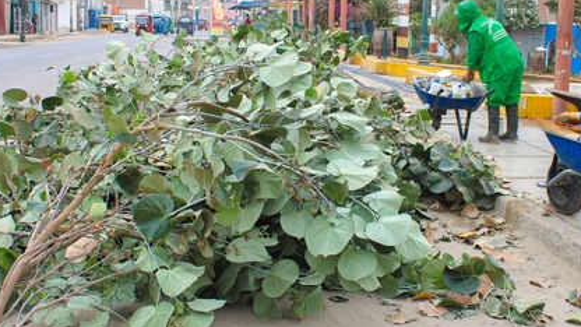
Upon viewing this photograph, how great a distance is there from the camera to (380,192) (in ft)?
13.3

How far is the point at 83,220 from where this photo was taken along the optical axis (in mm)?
3998

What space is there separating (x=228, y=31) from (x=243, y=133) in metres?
5.63

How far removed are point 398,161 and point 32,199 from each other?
332 centimetres

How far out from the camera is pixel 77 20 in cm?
8086

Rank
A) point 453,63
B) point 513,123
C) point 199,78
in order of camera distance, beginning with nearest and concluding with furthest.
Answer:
point 199,78, point 513,123, point 453,63

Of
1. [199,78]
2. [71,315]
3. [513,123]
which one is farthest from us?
[513,123]

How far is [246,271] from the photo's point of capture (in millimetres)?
4040

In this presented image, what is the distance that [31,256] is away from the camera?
3893 mm

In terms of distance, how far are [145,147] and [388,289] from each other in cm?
150

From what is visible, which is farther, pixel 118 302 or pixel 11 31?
pixel 11 31

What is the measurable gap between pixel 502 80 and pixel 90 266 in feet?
20.6

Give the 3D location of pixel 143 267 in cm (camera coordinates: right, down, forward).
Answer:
(-64, 46, 359)

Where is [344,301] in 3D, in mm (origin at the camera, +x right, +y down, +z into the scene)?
(300, 765, 4488)

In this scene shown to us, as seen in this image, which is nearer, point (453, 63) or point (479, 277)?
point (479, 277)

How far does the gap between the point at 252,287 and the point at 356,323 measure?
612 millimetres

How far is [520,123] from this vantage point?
11256 mm

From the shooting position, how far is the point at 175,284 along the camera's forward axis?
138 inches

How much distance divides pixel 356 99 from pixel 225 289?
8.07 feet

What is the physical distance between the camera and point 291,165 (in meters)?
3.85

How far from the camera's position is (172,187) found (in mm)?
3940

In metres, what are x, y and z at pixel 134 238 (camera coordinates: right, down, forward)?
(-0.76, 0.37, 4.01)

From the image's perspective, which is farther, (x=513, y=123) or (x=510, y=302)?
(x=513, y=123)
